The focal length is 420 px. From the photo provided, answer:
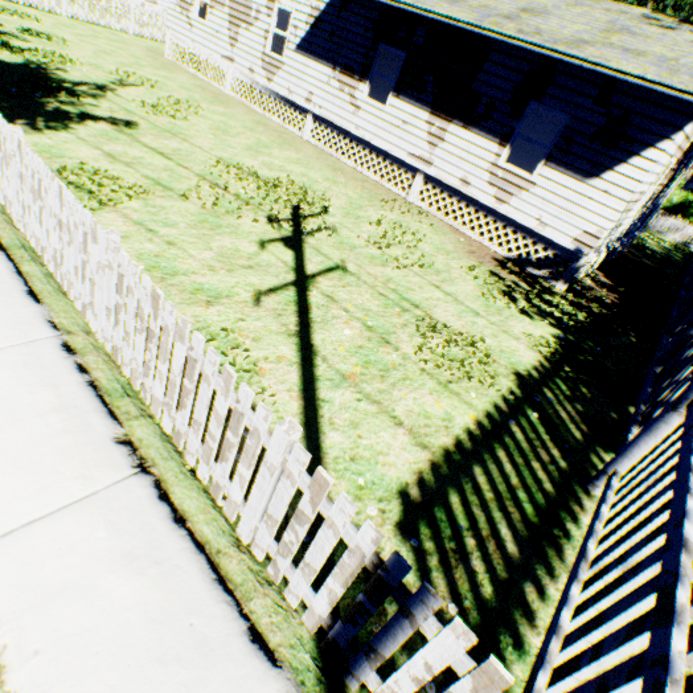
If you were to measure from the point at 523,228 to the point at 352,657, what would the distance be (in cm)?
1075

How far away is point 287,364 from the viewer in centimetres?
511

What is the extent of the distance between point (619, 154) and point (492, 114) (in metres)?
3.16

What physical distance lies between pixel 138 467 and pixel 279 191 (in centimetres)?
768

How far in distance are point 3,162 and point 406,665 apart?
6.65m

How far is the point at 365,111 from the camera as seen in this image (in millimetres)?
12897

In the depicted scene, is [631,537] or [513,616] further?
[513,616]

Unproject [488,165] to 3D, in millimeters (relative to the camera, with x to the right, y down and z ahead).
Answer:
(3772, -4845, 11068)

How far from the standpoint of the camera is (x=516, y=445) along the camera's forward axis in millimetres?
5448

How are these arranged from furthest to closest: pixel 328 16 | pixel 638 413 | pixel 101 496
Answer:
pixel 328 16 > pixel 638 413 > pixel 101 496

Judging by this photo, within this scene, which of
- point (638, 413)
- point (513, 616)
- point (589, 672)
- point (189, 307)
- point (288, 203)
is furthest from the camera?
point (288, 203)

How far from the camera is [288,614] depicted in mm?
3037

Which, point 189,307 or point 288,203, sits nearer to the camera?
point 189,307

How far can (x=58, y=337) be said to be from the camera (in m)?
4.07

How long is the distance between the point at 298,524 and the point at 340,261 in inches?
228

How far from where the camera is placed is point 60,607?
8.47 ft

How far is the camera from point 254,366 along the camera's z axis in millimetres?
4803

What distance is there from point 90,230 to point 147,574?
2.95 metres

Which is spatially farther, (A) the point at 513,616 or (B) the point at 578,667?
(A) the point at 513,616

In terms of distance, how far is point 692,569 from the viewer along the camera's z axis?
242cm

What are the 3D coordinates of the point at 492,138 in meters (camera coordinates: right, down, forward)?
(3.81, -5.48, 10.81)

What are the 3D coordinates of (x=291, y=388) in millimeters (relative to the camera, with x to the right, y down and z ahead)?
(-630, 451, 4819)

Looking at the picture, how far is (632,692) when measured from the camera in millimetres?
2202
